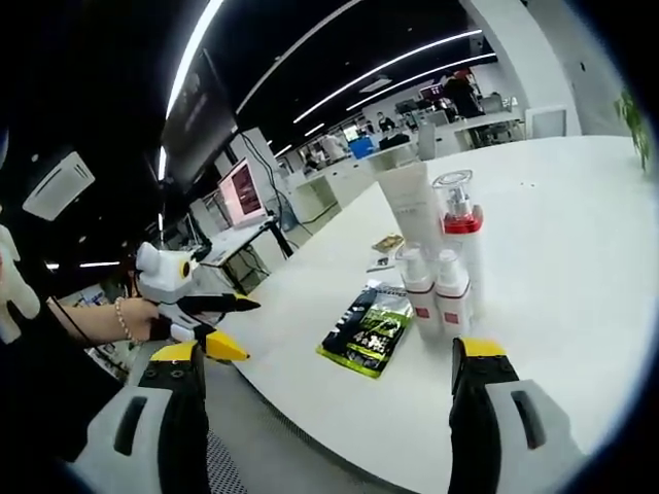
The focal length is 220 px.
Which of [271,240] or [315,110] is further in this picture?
[315,110]

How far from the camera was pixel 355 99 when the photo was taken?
4652 millimetres

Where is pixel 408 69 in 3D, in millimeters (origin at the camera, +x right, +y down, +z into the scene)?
(1941, -4259, 3620)

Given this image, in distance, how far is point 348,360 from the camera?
10.07 inches

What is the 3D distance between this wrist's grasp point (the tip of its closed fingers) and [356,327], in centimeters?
18.7

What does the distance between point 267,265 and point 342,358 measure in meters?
2.132

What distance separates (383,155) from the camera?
2688mm

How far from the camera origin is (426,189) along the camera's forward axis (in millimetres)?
183

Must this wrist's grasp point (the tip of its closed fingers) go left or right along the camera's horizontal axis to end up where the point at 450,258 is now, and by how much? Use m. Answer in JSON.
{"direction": "right", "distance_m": 0.088}

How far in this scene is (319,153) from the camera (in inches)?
193.30

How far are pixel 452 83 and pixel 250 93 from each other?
3.633 meters

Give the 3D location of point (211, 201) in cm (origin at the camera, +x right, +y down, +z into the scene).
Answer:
(-290.2, -116.7, 485.1)

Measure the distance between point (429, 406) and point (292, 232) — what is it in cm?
398.8

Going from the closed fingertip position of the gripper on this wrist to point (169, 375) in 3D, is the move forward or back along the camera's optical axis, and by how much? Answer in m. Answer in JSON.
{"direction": "back", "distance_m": 0.066}

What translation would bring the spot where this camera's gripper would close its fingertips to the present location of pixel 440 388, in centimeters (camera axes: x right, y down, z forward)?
(10.2, 8.6, 3.5)

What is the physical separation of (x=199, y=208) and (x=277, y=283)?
17.656ft

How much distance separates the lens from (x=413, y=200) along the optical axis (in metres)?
0.197

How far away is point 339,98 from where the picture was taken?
15.269 feet

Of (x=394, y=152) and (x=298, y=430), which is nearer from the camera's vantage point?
(x=298, y=430)

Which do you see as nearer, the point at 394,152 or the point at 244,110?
the point at 394,152

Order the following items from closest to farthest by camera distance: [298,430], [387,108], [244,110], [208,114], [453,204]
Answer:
[453,204] → [298,430] → [208,114] → [244,110] → [387,108]

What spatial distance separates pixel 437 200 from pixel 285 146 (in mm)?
5738

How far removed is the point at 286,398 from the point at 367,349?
12.9cm

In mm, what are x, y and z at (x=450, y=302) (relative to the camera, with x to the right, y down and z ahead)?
(110, 49, 168)

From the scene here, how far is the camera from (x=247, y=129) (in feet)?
13.618

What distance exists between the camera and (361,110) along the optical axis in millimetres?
4800

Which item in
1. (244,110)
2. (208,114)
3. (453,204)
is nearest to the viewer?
(453,204)
